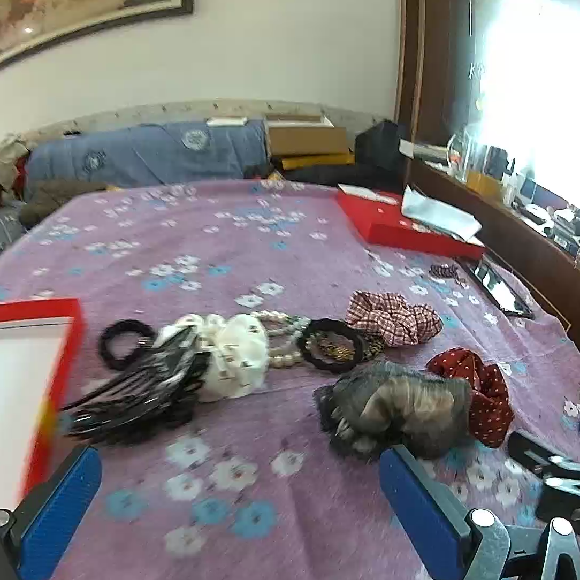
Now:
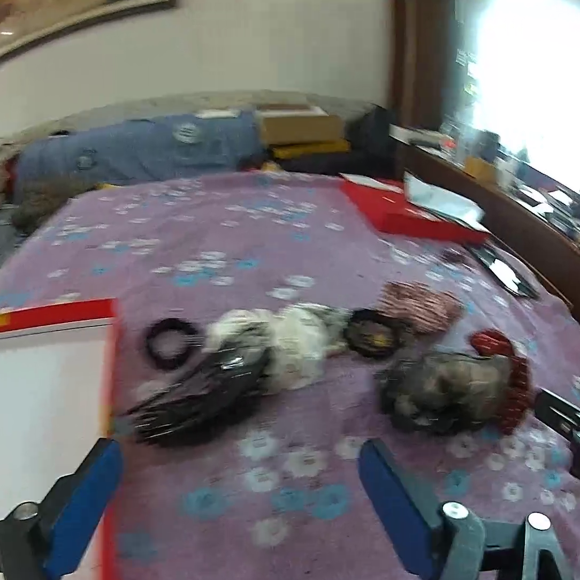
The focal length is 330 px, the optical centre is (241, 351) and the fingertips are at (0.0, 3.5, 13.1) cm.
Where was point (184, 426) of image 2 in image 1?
[114, 425]
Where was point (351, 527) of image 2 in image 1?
[271, 549]
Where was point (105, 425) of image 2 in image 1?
[45, 418]
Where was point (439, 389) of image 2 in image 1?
[379, 413]
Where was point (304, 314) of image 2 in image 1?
[253, 321]
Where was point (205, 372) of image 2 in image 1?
[145, 373]
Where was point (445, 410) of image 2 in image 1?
[387, 435]
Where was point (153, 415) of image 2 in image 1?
[89, 412]
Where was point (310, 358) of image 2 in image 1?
[247, 366]
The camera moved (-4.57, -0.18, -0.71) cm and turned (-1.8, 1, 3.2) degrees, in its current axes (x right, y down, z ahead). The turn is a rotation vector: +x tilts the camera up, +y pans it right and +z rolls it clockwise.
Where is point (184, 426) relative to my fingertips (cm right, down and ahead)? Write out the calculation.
In image 1: (114, 425)
Lens distortion: too large to triangulate
Estimated depth: about 19.9 cm
Right of the camera = (x - centre x) * depth / focal length = (184 - 241) * 19.9 / 330 = -3.4 cm
Down from the camera = (y - centre y) * depth / focal length = (426 - 351) * 19.9 / 330 = 4.5 cm
Offset = (right, down, depth) - fingertips = (-3.4, 4.5, 19.9) - (0.0, 3.5, 13.1) = (-3.4, 1.0, 6.8) cm
Between the fingers? no
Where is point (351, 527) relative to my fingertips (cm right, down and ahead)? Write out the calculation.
In image 1: (271, 549)
Lens distortion: too large to triangulate
Estimated depth: about 16.9 cm
Right of the camera: about 6.6 cm
Down from the camera: about 10.5 cm
Offset = (right, down, depth) - fingertips = (6.6, 10.5, 16.9) - (0.0, 3.5, 13.1) = (6.6, 7.0, 3.8) cm
Between the fingers? no
